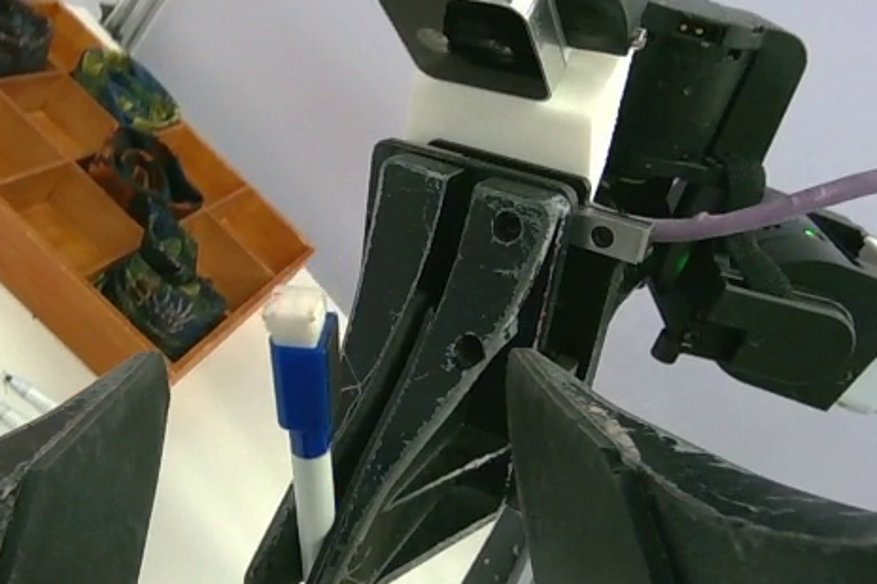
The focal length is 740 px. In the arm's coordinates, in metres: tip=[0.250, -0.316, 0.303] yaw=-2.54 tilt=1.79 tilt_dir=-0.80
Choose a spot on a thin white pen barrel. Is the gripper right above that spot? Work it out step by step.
Thin white pen barrel: pixel (310, 471)
Spot straight below the gripper: (323, 376)
Offset right in the picture: about 0.013 m
Offset up in the picture: about -0.002 m
Picture right, in the arm's axes = (cos(yaw), sin(yaw)) = (cos(-2.54), sin(-2.54)) = (-0.824, -0.566)
Picture up, in the arm's axes = (-sin(yaw), cos(yaw)) = (0.566, -0.824)
Move = offset right * picture right + offset up * picture up = 0.013 * (-0.824, -0.566) + (-0.002) * (0.566, -0.824) = (-0.012, -0.006) m
Goal = tip + move = (0.250, -0.316) + (-0.012, -0.006) = (0.238, -0.322) m
Distance to move = sqrt((-0.012)^2 + (-0.006)^2) = 0.013 m
Lined up (within 0.02 m)? 0.013 < 0.02, so yes
